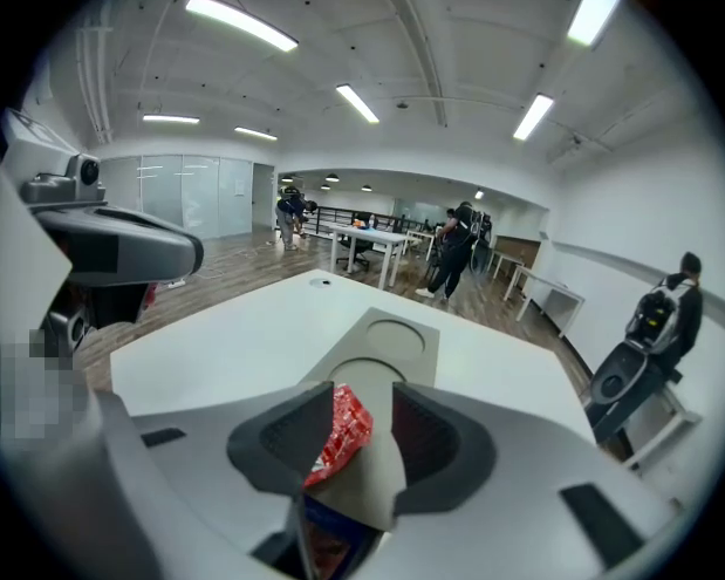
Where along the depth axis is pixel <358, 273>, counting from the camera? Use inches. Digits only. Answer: 108.5
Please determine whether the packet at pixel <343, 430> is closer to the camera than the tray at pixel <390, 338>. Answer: yes
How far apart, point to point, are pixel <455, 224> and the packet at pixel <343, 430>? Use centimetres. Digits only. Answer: 241.7
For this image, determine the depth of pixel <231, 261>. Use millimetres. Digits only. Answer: 2585
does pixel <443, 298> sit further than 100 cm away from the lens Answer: yes
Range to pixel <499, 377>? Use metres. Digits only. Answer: 0.254
